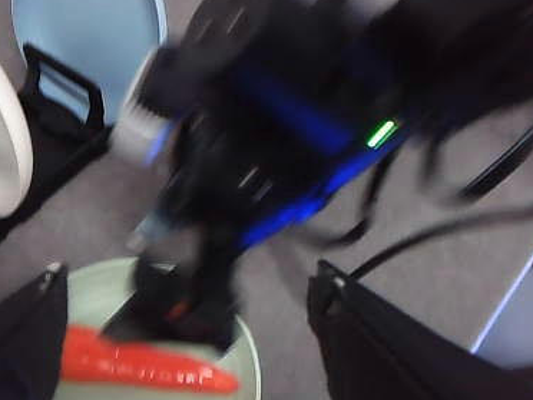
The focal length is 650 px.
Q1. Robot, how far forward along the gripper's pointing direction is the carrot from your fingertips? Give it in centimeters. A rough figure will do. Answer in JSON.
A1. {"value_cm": 29}

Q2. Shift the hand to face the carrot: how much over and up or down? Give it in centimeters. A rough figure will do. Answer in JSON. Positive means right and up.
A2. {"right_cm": -7, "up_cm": -23}

